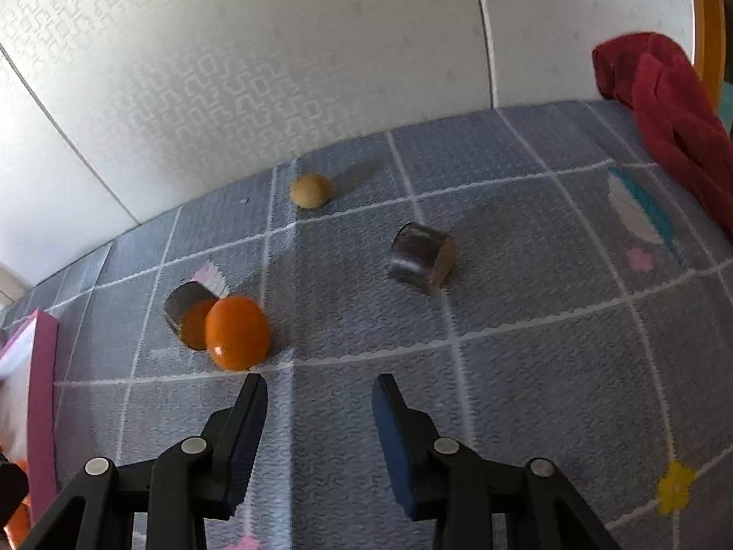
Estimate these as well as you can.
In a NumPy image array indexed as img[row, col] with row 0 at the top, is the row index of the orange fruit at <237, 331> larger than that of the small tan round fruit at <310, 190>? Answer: Yes.
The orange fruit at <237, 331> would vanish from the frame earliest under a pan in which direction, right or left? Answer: Right.
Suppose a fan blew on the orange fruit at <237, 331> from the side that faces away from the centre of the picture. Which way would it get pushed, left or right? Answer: Right.
